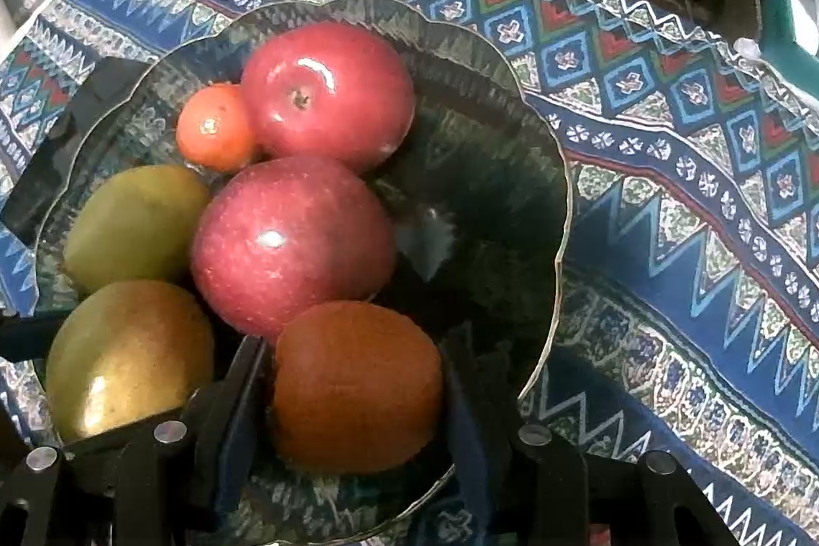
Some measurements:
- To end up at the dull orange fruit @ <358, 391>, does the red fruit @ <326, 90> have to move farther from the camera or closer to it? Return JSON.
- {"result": "closer"}
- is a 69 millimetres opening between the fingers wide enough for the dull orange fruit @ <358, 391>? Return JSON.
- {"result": true}
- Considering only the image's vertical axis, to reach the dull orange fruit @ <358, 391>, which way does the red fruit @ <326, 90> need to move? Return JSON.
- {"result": "down"}
